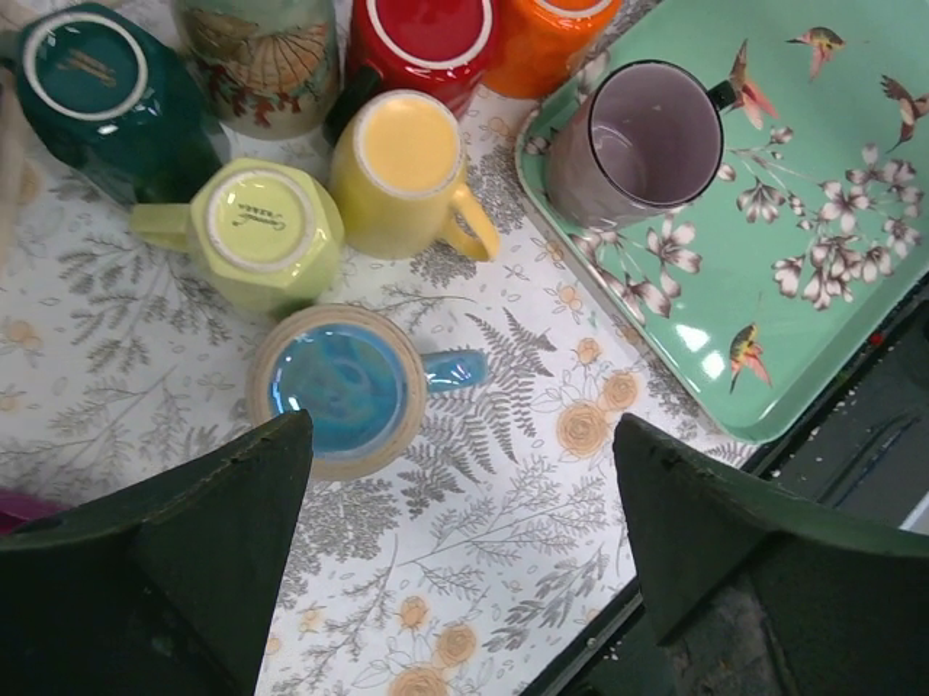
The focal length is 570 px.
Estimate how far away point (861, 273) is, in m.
0.473
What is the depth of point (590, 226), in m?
0.397
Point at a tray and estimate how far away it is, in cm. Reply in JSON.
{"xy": [804, 228], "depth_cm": 45.9}
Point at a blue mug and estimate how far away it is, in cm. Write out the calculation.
Pixel: (337, 361)
Endpoints: (302, 312), (412, 438)
Span in the image = √((412 - 302)² + (438 - 312)²) = 167 px
Real span ≈ 7.8 cm
Depth = focal length · real span / span in the image = 570 · 7.8 / 167 = 26.6 cm
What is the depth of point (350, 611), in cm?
37.3
